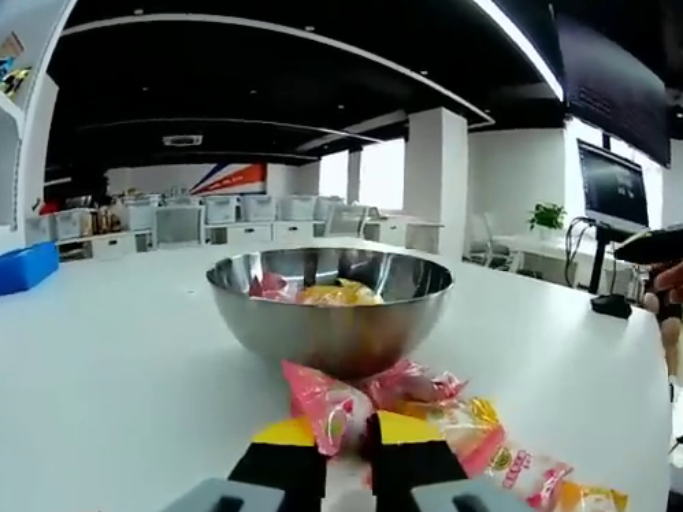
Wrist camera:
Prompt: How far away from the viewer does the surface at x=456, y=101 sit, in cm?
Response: 373.0cm.

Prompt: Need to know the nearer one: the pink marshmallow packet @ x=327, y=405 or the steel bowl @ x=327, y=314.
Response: The pink marshmallow packet.

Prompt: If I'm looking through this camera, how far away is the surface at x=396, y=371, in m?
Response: 0.211m.

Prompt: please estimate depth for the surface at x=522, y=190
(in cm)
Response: 394.4cm.

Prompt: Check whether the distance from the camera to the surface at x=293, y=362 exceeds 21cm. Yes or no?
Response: No.

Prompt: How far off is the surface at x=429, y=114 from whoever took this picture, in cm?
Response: 403.7cm.

